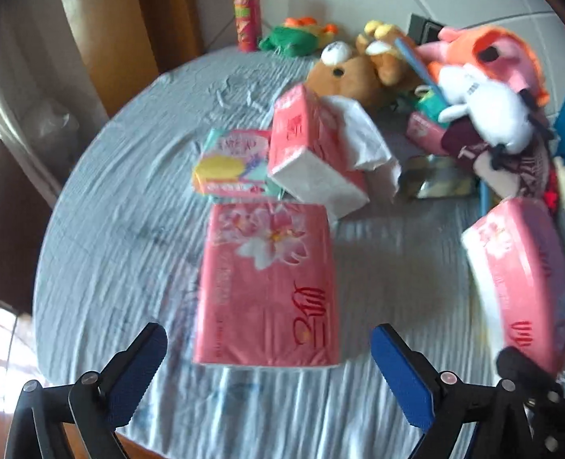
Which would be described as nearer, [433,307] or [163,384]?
[163,384]

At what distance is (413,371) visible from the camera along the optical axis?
67mm

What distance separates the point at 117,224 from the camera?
0.765ft

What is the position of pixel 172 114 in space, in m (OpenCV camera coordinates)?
(-0.179, -0.197, 0.353)

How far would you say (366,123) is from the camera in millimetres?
190

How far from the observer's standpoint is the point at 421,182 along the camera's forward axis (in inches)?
8.75

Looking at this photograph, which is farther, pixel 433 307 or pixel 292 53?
pixel 292 53

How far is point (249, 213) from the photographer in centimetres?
16.6

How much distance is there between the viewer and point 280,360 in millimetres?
118

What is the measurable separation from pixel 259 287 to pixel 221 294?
22 mm

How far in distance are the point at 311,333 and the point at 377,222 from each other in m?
0.146

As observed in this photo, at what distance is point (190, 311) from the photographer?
185 millimetres

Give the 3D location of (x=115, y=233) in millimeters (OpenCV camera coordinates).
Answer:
(-182, 0, 227)

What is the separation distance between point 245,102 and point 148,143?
16.4 cm

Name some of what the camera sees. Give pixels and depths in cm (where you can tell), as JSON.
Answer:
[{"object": "smaller flat yellow-and-pink packet", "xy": [230, 163], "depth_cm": 21.2}, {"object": "tall cylindrical snack can", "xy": [247, 17]}, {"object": "wrinkled pale-blue tablecloth", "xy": [121, 219], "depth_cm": 23.7}, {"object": "soft rectangular pink tissue pack", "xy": [270, 283], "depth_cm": 14.1}, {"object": "opened tissue pack", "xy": [314, 155], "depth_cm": 16.8}, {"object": "brown plush bear", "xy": [347, 74], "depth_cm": 25.0}]

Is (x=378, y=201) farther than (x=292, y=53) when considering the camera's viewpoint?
No

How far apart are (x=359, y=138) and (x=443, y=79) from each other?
0.460ft

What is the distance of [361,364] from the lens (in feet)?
0.533
